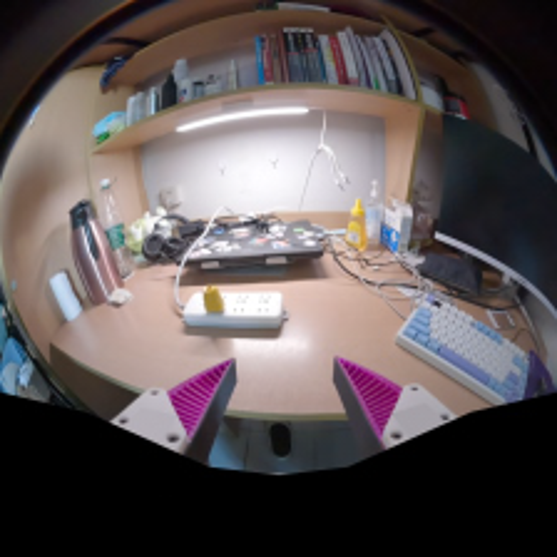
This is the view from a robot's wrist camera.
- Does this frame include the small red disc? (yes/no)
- No
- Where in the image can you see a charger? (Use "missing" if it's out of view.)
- [212, 302]
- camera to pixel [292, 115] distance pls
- 676 millimetres
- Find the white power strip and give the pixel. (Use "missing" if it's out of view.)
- [232, 312]
